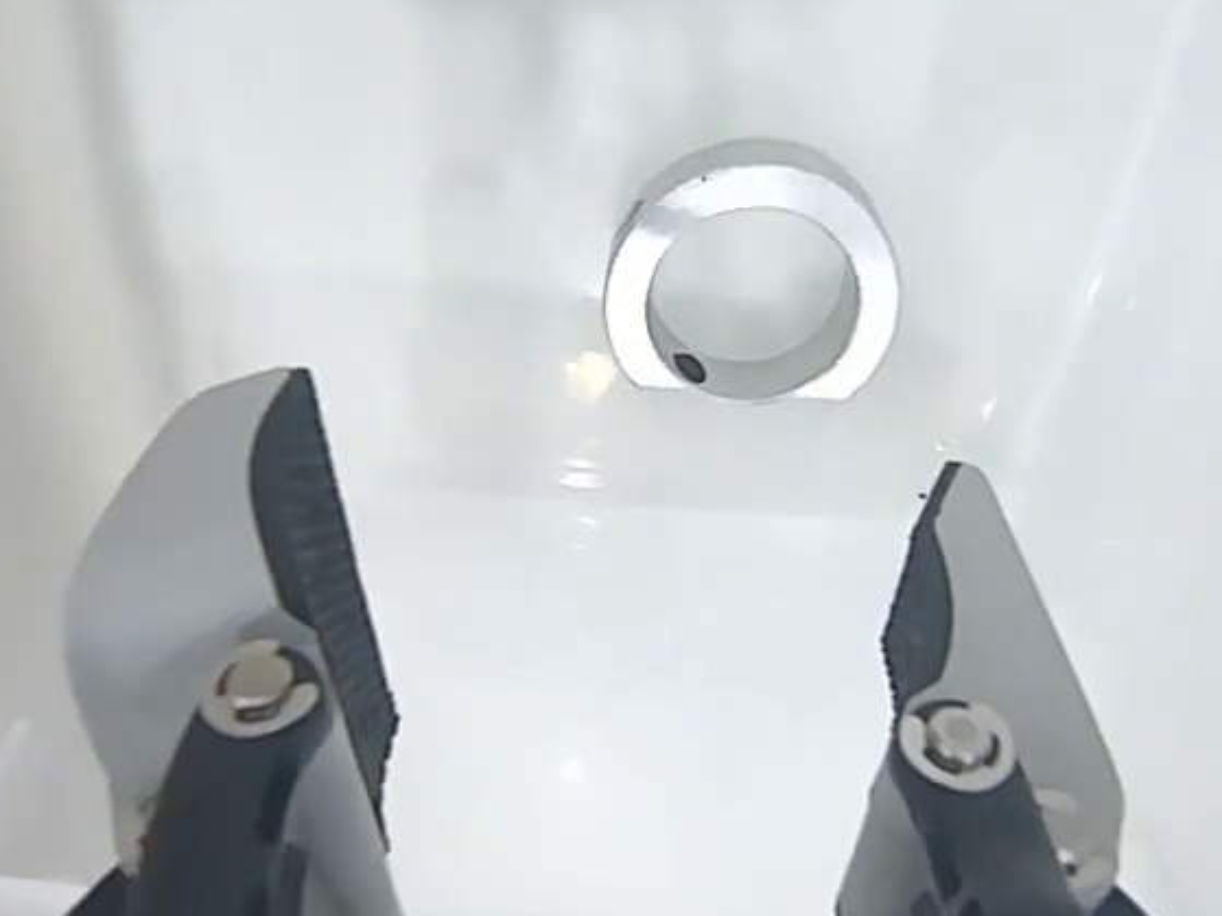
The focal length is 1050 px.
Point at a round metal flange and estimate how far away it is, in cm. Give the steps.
Position in the image: (748, 175)
Edge pixels: (606, 271), (897, 271)
Size in pixels = 897 - 606 = 291 px
Actual size: about 4.8 cm
Depth = focal length * actual size / size in pixels = 1050 * 4.8 / 291 = 17.3 cm
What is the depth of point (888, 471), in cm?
21.1
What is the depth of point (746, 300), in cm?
18.6
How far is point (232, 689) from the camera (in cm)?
8.7
